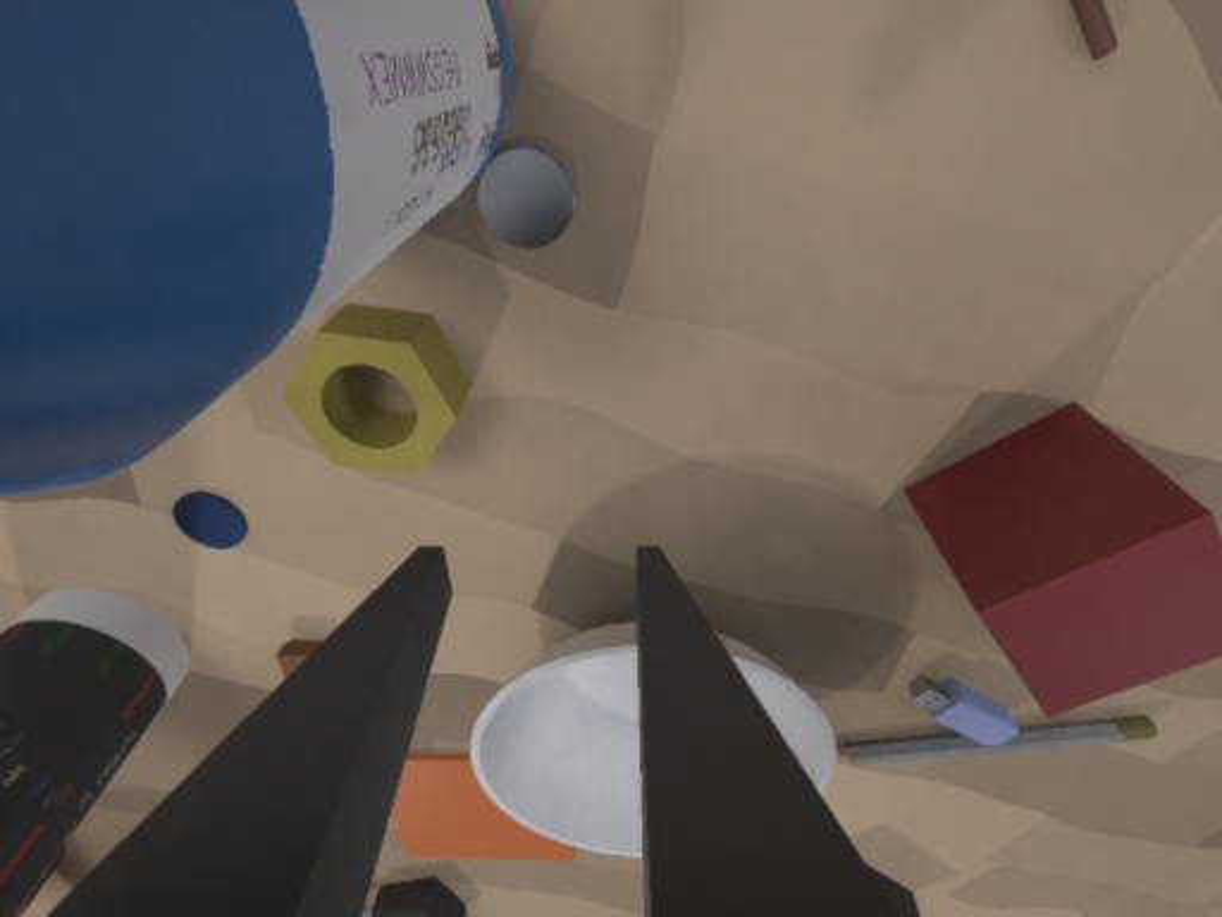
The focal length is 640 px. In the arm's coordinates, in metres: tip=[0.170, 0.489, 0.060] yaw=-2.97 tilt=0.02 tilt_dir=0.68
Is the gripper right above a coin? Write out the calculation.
Coin: at (526, 197)
Where the gripper would land: (568, 419)
Gap right in the image ≈ -0.007 m
Gap up in the image ≈ 0.062 m
Image right, in the arm's axes = (cos(yaw), sin(yaw)) = (cos(-2.97), sin(-2.97)) = (-0.985, -0.171)
Image up, in the arm's axes = (-sin(yaw), cos(yaw)) = (0.171, -0.985)
Move = gap right * image right + gap up * image up = -0.007 * (-0.985, -0.171) + 0.062 * (0.171, -0.985) = (0.017, -0.060) m
New position = tip + move = (0.170, 0.489) + (0.017, -0.060) = (0.187, 0.429) m
Distance to move = sqrt(0.017^2 + (-0.060)^2) = 0.062 m
Lined up (within 0.02 m)? 0.062 >= 0.02, so no
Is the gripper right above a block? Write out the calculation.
Block: at (1077, 557)
Where the gripper would land: (568, 419)
Gap right in the image ≈ 0.121 m
Gap up in the image ≈ -0.008 m
Image right, in the arm's axes = (cos(yaw), sin(yaw)) = (cos(-2.97), sin(-2.97)) = (-0.985, -0.171)
Image up, in the arm's axes = (-sin(yaw), cos(yaw)) = (0.171, -0.985)
Move = gap right * image right + gap up * image up = 0.121 * (-0.985, -0.171) + (-0.008) * (0.171, -0.985) = (-0.121, -0.013) m
New position = tip + move = (0.170, 0.489) + (-0.121, -0.013) = (0.049, 0.476) m
Distance to move = sqrt((-0.121)^2 + (-0.013)^2) = 0.122 m
Lined up (within 0.02 m)? 0.122 >= 0.02, so no
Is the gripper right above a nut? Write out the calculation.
Nut: at (359, 416)
Where the gripper would land: (568, 419)
Gap right in the image ≈ -0.057 m
Gap up in the image ≈ 0.006 m
Image right, in the arm's axes = (cos(yaw), sin(yaw)) = (cos(-2.97), sin(-2.97)) = (-0.985, -0.171)
Image up, in the arm's axes = (-sin(yaw), cos(yaw)) = (0.171, -0.985)
Move = gap right * image right + gap up * image up = -0.057 * (-0.985, -0.171) + 0.006 * (0.171, -0.985) = (0.057, 0.004) m
New position = tip + move = (0.170, 0.489) + (0.057, 0.004) = (0.227, 0.493) m
Distance to move = sqrt(0.057^2 + 0.004^2) = 0.057 m
Lined up (within 0.02 m)? 0.057 >= 0.02, so no
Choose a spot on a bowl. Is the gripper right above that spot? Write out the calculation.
Bowl: at (590, 736)
Where the gripper would land: (568, 419)
Gap right in the image ≈ 0.004 m
Gap up in the image ≈ -0.144 m
Image right, in the arm's axes = (cos(yaw), sin(yaw)) = (cos(-2.97), sin(-2.97)) = (-0.985, -0.171)
Image up, in the arm's axes = (-sin(yaw), cos(yaw)) = (0.171, -0.985)
Move = gap right * image right + gap up * image up = 0.004 * (-0.985, -0.171) + (-0.144) * (0.171, -0.985) = (-0.029, 0.141) m
New position = tip + move = (0.170, 0.489) + (-0.029, 0.141) = (0.141, 0.630) m
Distance to move = sqrt((-0.029)^2 + 0.141^2) = 0.144 m
Lined up (within 0.02 m)? 0.144 >= 0.02, so no
